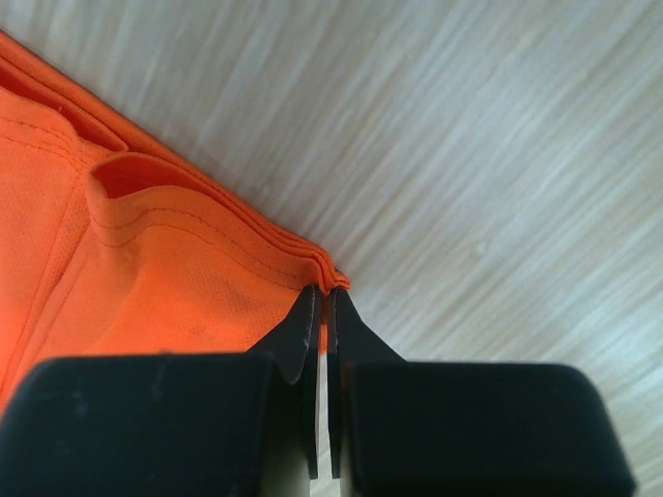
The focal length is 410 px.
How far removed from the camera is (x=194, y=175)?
133mm

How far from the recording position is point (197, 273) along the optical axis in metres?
0.14

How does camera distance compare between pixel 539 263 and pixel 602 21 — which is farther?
pixel 539 263

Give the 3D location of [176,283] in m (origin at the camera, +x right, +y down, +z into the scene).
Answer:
(-0.056, 0.013, 0.144)

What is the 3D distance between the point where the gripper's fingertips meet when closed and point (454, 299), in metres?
0.05

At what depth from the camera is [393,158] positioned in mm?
130

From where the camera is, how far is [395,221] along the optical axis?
14.0 centimetres

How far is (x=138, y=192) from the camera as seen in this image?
12.9cm

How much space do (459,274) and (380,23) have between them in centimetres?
8.7

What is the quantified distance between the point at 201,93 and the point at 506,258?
0.12m

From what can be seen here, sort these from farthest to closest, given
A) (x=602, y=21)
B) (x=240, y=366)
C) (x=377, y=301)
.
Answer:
(x=377, y=301), (x=602, y=21), (x=240, y=366)

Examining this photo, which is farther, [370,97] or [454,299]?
[454,299]

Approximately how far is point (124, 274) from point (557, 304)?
0.518ft

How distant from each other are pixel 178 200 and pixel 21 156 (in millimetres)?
53

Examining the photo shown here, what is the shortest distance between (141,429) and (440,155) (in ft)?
0.39

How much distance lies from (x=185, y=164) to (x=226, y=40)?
1.57 inches

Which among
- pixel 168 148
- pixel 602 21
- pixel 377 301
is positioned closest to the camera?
pixel 602 21

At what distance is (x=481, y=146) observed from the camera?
12.7 centimetres

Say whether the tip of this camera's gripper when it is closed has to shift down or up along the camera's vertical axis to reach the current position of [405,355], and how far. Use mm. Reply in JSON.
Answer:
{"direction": "down", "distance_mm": 26}

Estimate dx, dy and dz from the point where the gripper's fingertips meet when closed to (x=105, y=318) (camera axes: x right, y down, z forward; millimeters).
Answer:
(-83, 9, 2)

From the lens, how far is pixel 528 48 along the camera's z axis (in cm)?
11.4

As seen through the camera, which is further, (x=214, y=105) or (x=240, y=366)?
(x=214, y=105)

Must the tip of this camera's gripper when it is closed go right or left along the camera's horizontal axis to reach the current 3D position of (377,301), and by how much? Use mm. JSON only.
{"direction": "right", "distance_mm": 20}

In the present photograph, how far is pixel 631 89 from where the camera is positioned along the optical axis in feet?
0.38

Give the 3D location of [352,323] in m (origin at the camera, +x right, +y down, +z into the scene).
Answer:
(0.005, 0.020, 0.106)

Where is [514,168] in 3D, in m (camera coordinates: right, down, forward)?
(0.058, -0.026, 0.129)

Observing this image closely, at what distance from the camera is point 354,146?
0.13 metres
